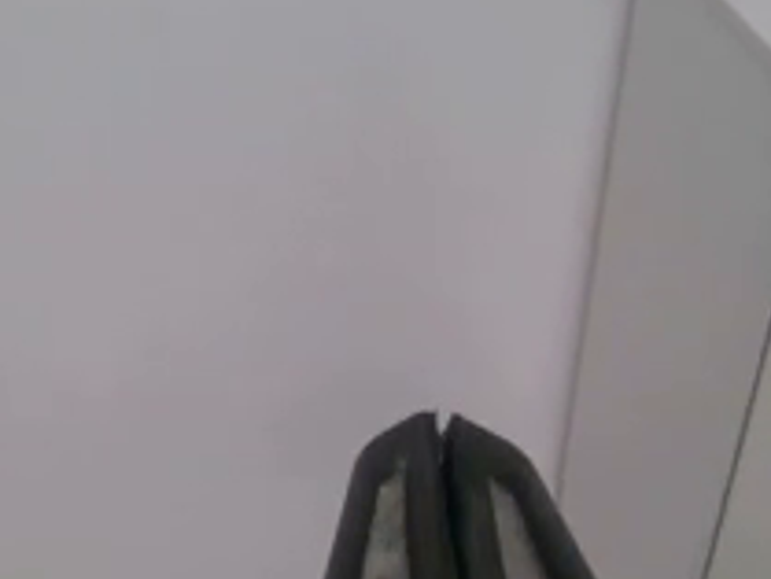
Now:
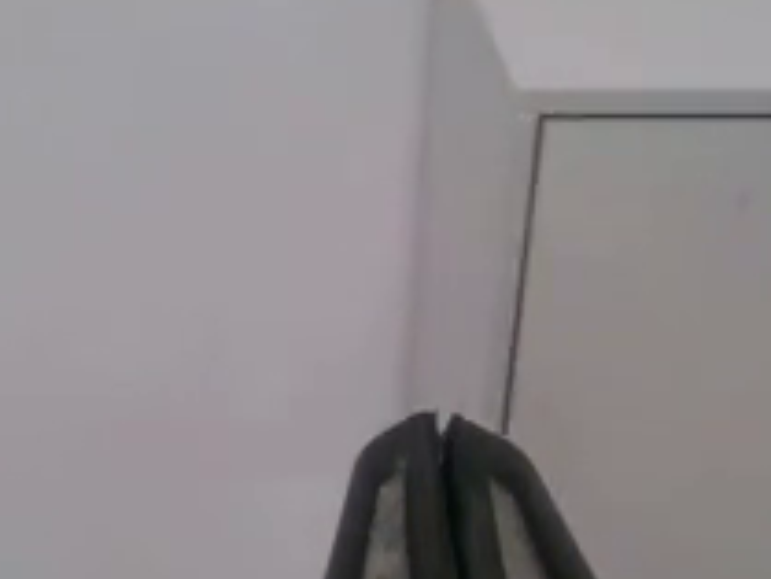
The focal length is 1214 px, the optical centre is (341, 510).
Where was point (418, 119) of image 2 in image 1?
[601, 121]
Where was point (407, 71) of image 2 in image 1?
[594, 74]
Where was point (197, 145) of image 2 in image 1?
[384, 147]
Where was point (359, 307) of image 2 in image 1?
[527, 305]
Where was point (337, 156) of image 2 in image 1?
[519, 157]
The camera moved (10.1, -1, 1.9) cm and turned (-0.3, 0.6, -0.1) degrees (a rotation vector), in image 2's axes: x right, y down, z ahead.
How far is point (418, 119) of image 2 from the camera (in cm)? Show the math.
Same point in image 1: (601, 121)
Lens distortion: small
Without the rotation = (601, 121) rotated by (0.3, -0.6, 0.1) degrees = (589, 115)
Disparity in x = 589 − 418 = 171 px
Pixels from centre = 589 − 341 = 248 px
Depth = (focal length × move right − pixels from centre × move ahead) / disparity = (1214 × 10.1 − 248 × 1.9) / 171 = (12261.4 − 471.2) / 171 = 11790.2 / 171 = 68.9 cm
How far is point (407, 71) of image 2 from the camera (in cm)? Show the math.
Same point in image 1: (594, 74)
Lens distortion: small
Without the rotation = (594, 74) rotated by (0.3, -0.6, 0.1) degrees = (582, 68)
Disparity in x = 582 − 407 = 175 px
Pixels from centre = 582 − 341 = 241 px
Depth = (focal length × move right − pixels from centre × move ahead) / disparity = (1214 × 10.1 − 241 × 1.9) / 175 = (12261.4 − 457.9) / 175 = 11803.5 / 175 = 67.4 cm
